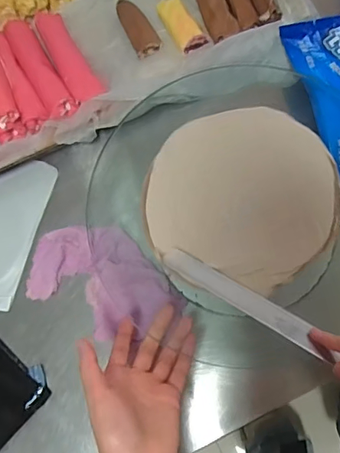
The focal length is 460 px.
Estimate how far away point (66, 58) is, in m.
0.59
